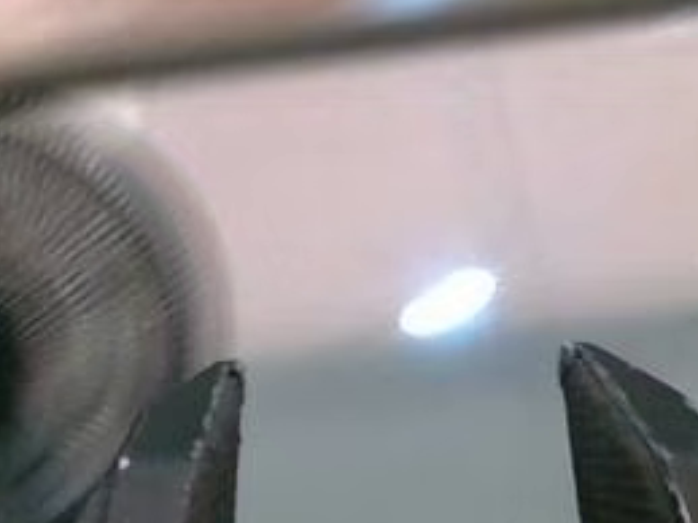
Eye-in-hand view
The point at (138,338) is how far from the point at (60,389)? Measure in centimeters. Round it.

6 cm

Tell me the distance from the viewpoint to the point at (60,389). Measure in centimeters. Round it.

66 cm

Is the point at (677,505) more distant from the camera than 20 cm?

no

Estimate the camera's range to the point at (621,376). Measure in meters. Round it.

0.10 m

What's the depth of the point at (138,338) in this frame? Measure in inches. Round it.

26 in

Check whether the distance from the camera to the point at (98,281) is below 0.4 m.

no

